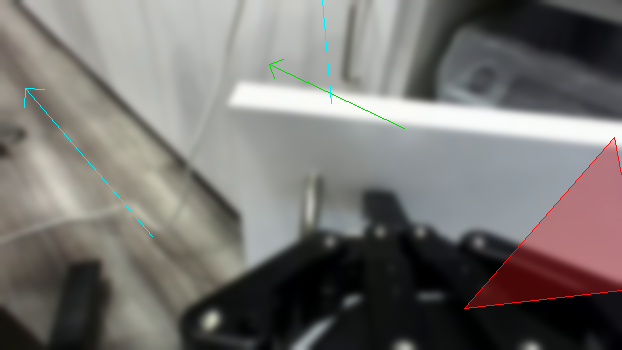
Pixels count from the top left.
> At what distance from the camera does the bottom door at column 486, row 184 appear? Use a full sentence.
Along the camera's viewing axis, the bottom door at column 486, row 184 is 6.3 inches out.
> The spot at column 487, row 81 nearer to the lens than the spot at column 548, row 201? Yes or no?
No
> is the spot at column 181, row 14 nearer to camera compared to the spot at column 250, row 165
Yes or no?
No
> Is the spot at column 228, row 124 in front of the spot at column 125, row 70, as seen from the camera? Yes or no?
Yes
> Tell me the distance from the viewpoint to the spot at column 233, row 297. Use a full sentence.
The camera's distance to the spot at column 233, row 297 comes out to 3.7 inches.
